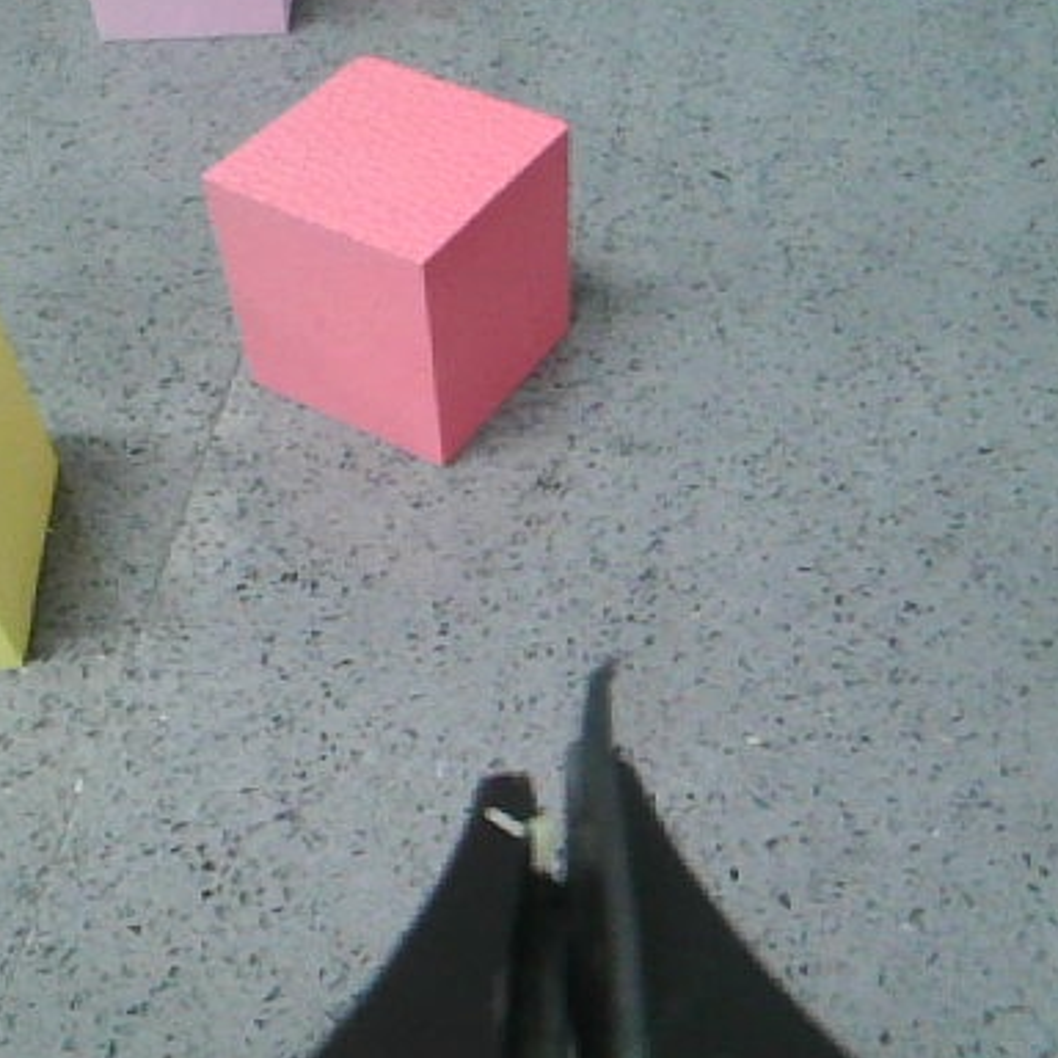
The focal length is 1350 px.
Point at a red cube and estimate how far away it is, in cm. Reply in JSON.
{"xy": [389, 219], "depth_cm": 29.0}
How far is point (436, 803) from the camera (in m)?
0.265
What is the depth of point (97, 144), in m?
0.420
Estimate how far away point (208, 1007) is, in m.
0.239
